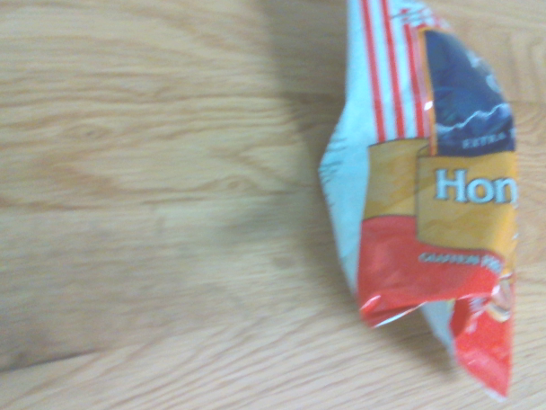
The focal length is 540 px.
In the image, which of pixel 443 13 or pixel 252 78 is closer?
pixel 252 78

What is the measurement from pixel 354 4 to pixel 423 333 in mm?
151

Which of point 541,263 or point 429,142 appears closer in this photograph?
point 429,142

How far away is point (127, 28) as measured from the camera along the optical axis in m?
0.220

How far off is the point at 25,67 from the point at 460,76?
0.166 meters

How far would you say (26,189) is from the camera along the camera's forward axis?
7.37 inches

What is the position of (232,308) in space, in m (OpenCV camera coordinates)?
(-0.016, 0.040, 0.213)

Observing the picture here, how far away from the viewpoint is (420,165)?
0.702 ft

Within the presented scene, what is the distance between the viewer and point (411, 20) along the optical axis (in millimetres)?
225

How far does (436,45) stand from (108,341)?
0.170 m

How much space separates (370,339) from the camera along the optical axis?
0.241 meters

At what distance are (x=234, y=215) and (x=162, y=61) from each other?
7.0cm

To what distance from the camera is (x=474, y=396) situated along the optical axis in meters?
0.263

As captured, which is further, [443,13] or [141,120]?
[443,13]

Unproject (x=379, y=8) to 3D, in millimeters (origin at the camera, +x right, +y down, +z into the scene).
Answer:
(44, -81, 226)

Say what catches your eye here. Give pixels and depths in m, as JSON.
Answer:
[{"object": "chip bag", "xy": [438, 212], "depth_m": 0.210}]

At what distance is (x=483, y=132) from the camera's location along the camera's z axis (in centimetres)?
21.7

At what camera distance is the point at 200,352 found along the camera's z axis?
20.3cm
